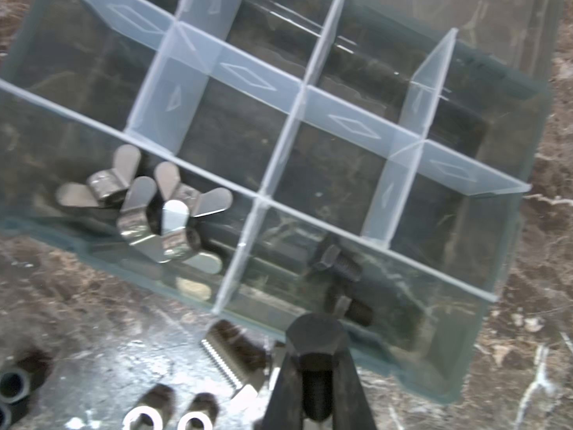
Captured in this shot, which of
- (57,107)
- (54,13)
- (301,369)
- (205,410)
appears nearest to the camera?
(301,369)

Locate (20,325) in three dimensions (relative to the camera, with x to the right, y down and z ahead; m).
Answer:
(-0.177, 0.069, 0.201)

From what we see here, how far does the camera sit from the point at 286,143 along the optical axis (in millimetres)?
150

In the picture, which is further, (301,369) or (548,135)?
(548,135)

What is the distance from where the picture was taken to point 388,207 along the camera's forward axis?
0.155m

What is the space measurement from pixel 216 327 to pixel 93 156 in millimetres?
140

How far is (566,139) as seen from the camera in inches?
7.80

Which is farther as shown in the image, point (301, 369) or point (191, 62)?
point (191, 62)

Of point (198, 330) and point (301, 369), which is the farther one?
point (198, 330)

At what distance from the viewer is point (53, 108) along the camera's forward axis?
14.2 cm

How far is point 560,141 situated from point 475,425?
0.750 ft

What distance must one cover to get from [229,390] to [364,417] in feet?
0.535

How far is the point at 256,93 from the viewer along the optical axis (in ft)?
0.622

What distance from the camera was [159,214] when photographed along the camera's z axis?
191 mm

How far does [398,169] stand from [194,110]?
146 millimetres

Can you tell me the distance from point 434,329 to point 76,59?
29.7 centimetres

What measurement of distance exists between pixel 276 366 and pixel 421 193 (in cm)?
15.6

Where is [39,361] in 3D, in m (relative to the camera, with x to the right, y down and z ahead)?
(-0.164, 0.092, 0.200)

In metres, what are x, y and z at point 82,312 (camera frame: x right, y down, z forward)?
(-0.138, 0.062, 0.200)

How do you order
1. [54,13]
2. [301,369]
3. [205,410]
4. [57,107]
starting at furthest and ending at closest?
[205,410] → [54,13] → [57,107] → [301,369]

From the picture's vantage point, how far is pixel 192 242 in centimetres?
18.3

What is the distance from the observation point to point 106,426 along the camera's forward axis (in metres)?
0.198

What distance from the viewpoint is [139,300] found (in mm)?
200
